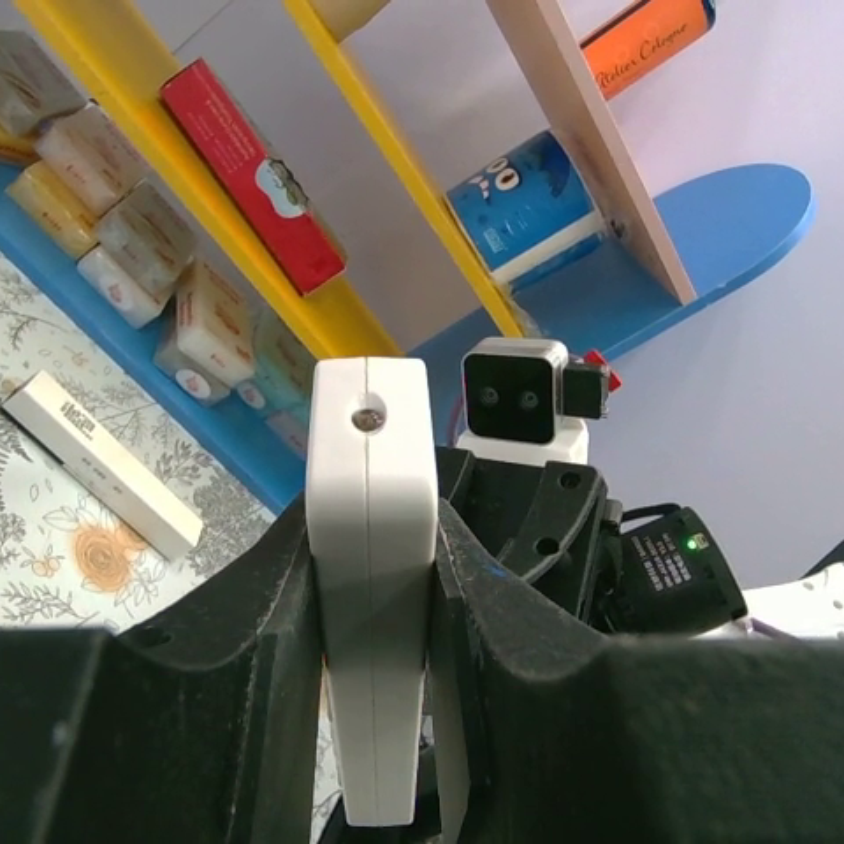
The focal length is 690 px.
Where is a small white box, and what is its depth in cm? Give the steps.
Pixel: (39, 405)
Endpoints: (20, 387), (190, 548)
Size in pixels = √((190 - 20)² + (548 - 387)²) = 234 px
True size ≈ 15.0 cm
Distance from the camera = focal length · true size / size in pixels = 690 · 15.0 / 234 = 44.2 cm
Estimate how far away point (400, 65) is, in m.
0.735
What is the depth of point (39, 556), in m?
0.385
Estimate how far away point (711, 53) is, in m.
0.658
